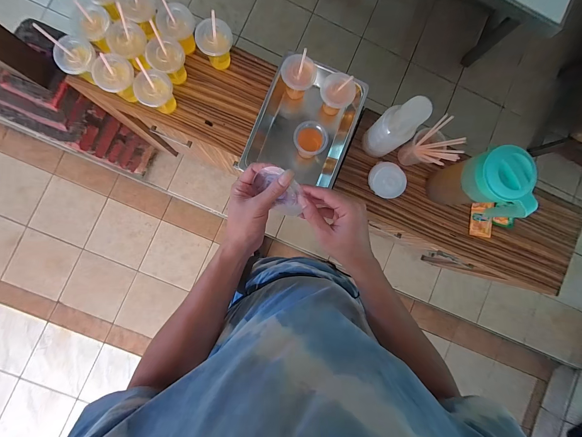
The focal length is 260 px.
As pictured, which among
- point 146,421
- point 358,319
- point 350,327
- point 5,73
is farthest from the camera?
point 5,73

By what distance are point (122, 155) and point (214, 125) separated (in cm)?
58.1

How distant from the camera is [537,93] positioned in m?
1.381

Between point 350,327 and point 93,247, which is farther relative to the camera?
point 93,247

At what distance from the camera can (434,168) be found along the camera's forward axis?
0.762 m

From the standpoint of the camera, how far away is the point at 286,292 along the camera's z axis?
40.7 centimetres

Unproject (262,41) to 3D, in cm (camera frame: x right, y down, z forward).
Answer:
(-14.9, -92.0, 134.7)

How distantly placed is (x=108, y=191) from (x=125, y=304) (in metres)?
0.593

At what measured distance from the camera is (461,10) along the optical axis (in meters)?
1.324

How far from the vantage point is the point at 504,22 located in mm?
1185

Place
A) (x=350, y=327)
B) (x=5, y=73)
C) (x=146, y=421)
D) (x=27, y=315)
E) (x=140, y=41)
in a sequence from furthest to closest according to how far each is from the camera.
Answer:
(x=27, y=315) > (x=5, y=73) > (x=140, y=41) > (x=350, y=327) > (x=146, y=421)

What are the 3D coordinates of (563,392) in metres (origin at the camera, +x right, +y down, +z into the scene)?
(1.509, 0.966, 1.433)

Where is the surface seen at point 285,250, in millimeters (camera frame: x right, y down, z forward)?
(-30, 173, 1404)

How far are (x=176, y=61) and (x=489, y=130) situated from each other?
61.88 inches

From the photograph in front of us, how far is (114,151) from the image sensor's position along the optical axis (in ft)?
3.309

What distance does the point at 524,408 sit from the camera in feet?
4.841

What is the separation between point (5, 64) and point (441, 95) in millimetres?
1737

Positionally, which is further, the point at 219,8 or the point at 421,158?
the point at 219,8

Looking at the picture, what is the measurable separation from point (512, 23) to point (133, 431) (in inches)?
71.02

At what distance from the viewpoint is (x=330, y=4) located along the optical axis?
1.380m

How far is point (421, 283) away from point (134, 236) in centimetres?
154.7

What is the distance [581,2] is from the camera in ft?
4.912

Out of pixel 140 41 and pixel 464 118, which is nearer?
pixel 140 41
